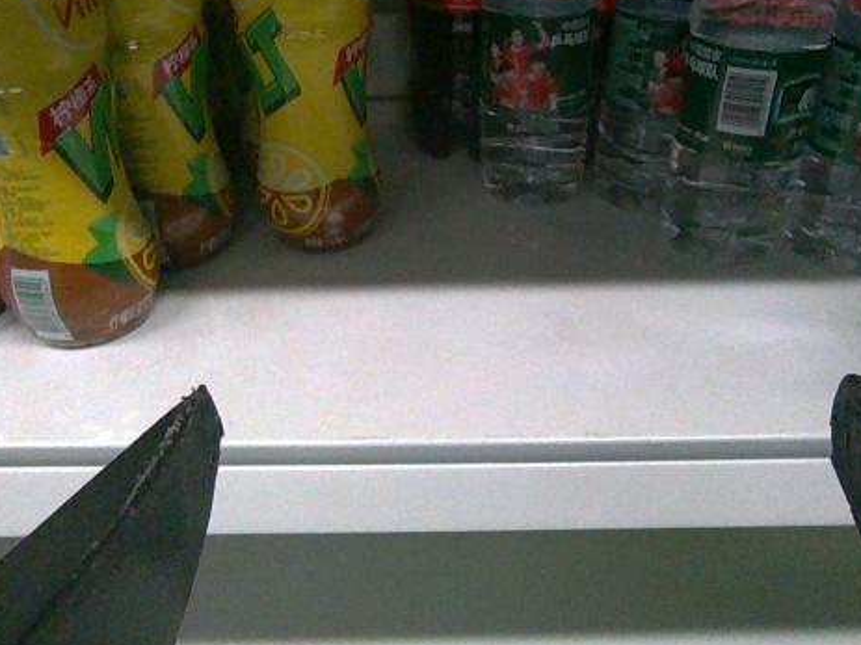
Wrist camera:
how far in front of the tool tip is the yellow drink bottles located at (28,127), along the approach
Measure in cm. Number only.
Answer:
18.8
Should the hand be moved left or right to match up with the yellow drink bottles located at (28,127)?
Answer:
left
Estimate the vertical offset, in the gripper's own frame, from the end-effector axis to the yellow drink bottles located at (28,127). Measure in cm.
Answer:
2.6 down
